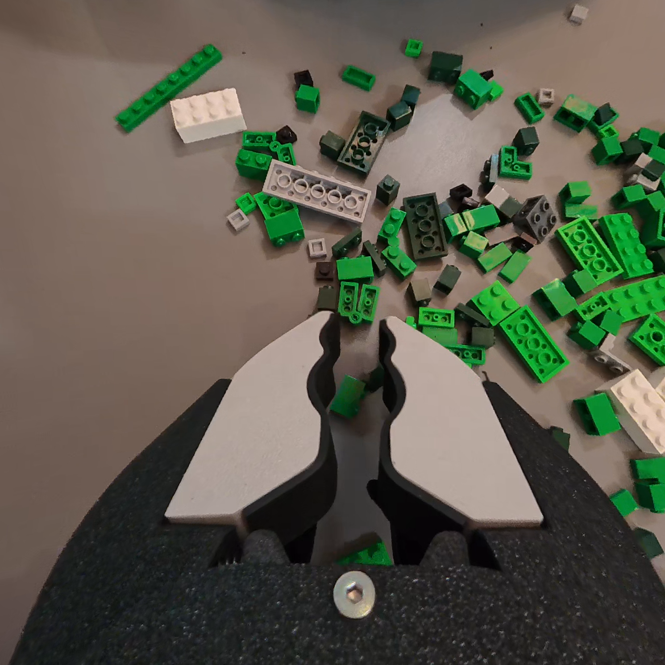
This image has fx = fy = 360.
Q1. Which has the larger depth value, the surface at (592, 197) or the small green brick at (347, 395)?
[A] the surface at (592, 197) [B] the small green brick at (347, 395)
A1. A

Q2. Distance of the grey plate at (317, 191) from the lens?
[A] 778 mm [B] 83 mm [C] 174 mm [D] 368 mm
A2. C

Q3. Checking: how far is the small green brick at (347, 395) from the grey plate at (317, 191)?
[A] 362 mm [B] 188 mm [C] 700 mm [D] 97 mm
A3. D

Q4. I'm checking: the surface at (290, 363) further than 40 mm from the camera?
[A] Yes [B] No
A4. A

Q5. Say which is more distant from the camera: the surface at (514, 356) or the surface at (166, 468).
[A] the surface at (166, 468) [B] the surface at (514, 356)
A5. B

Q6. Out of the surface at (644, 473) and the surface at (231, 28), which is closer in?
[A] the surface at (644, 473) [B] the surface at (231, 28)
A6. A

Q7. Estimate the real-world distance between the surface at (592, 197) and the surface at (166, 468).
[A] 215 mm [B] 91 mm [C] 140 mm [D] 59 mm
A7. A

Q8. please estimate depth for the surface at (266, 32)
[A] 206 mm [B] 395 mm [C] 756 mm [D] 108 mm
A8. A

